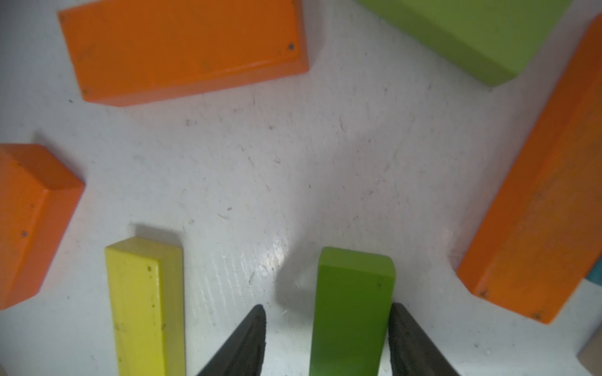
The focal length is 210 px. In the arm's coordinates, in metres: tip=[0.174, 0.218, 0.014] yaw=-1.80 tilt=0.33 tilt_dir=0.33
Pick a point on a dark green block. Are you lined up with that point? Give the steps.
Dark green block: pixel (353, 309)
Going straight down, the gripper lands at: (321, 315)
Offset right in the image: about 0.013 m
Offset up in the image: about 0.010 m
Image right, in the arm's axes = (cos(yaw), sin(yaw)) = (cos(-1.80), sin(-1.80)) = (-0.227, -0.974)
Image up, in the arm's axes = (-sin(yaw), cos(yaw)) = (0.974, -0.227)
Move = offset right * image right + offset up * image up = 0.013 * (-0.227, -0.974) + 0.010 * (0.974, -0.227) = (0.007, -0.015) m
New position = tip + move = (0.174, 0.218) + (0.007, -0.015) = (0.181, 0.203) m
Distance to move = sqrt(0.007^2 + (-0.015)^2) = 0.017 m
Lined up (within 0.02 m)? 0.017 < 0.02, so yes
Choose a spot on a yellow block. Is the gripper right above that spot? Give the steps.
Yellow block: pixel (143, 309)
Going straight down, the gripper lands at: (321, 315)
Offset right in the image: about -0.084 m
Offset up in the image: about -0.002 m
Image right, in the arm's axes = (cos(yaw), sin(yaw)) = (cos(-1.80), sin(-1.80)) = (-0.227, -0.974)
Image up, in the arm's axes = (-sin(yaw), cos(yaw)) = (0.974, -0.227)
Move = offset right * image right + offset up * image up = -0.084 * (-0.227, -0.974) + (-0.002) * (0.974, -0.227) = (0.017, 0.082) m
New position = tip + move = (0.174, 0.218) + (0.017, 0.082) = (0.191, 0.300) m
Distance to move = sqrt(0.017^2 + 0.082^2) = 0.084 m
Lined up (within 0.02 m)? 0.084 >= 0.02, so no
